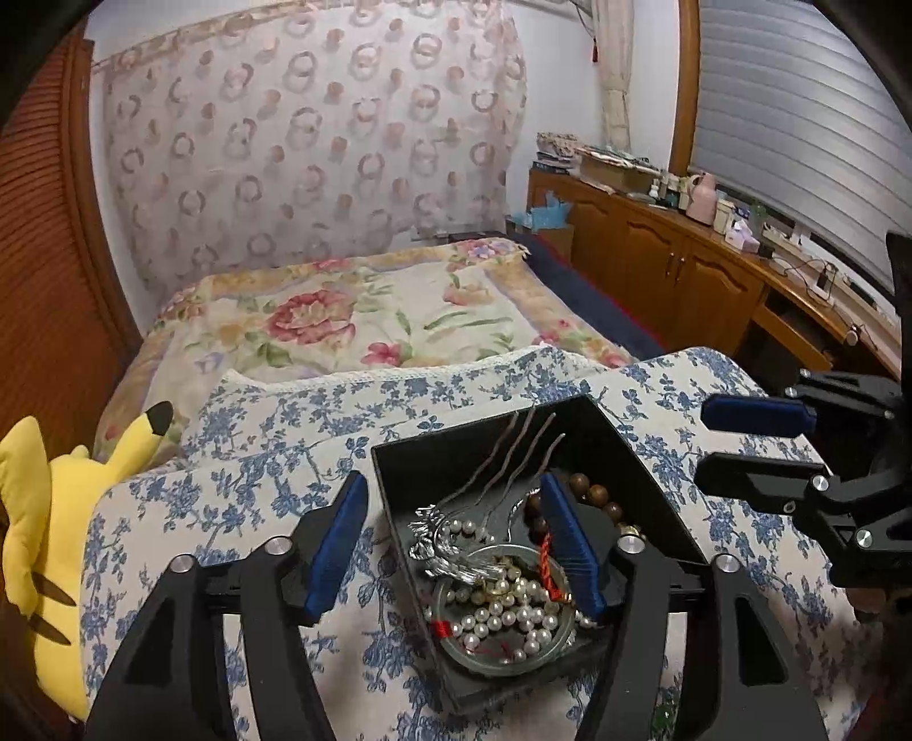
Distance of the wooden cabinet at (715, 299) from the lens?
Around 102.6cm
